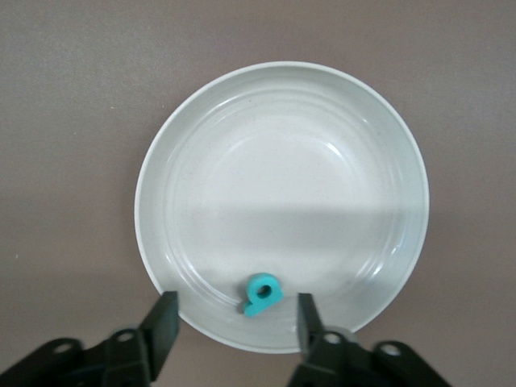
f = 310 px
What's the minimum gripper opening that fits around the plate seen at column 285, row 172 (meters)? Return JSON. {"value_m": 0.197}
